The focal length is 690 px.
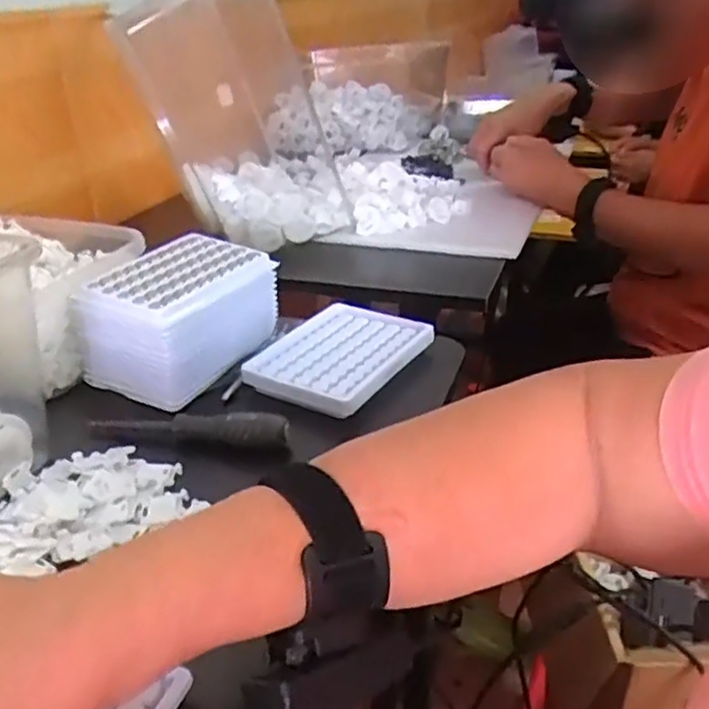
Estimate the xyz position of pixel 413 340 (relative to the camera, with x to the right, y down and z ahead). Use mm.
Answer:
(47, -11, 548)

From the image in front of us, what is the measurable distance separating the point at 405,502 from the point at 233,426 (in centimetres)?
20.0

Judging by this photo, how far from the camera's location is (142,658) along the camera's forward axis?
0.23 m

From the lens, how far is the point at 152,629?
23.5 centimetres

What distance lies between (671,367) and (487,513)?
0.11 metres

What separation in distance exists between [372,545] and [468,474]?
5.3cm

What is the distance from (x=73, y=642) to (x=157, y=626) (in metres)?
0.03

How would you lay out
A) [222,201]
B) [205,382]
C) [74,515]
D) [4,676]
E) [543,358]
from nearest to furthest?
[4,676], [74,515], [205,382], [222,201], [543,358]

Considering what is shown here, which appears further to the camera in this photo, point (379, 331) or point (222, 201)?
point (222, 201)

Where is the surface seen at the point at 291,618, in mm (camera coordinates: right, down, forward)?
(-24, 101, 264)

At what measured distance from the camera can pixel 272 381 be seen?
0.51 meters

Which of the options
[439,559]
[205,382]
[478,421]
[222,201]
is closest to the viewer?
[439,559]

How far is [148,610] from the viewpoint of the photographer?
234 mm

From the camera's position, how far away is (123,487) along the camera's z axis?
0.42m

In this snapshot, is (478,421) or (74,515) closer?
(478,421)

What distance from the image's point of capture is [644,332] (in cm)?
82.4

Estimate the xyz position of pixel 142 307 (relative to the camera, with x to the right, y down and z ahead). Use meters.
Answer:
(-0.145, -0.032, 0.473)

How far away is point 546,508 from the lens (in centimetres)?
29.9

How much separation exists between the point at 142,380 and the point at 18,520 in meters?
0.14

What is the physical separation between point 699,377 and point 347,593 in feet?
0.53

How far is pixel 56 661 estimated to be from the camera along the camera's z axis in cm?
21.9

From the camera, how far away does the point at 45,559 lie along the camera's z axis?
1.217ft
